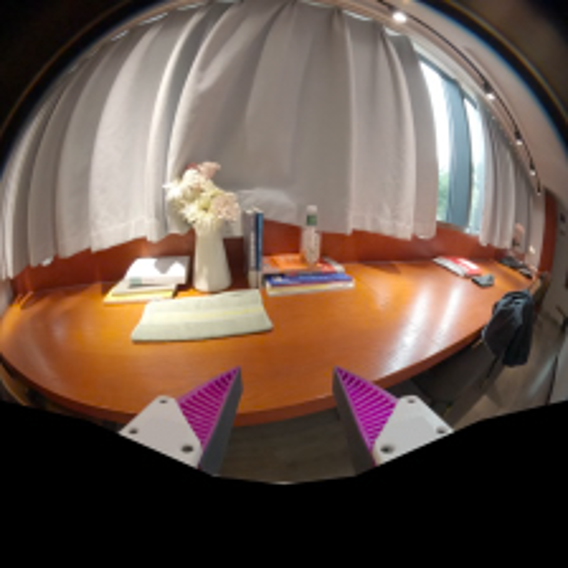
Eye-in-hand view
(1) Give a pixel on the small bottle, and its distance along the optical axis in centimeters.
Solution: (313,237), 71.2 centimetres
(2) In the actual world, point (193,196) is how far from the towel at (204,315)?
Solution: 32.3 centimetres
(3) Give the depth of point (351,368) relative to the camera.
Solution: 40.2 centimetres
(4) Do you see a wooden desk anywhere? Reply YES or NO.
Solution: YES
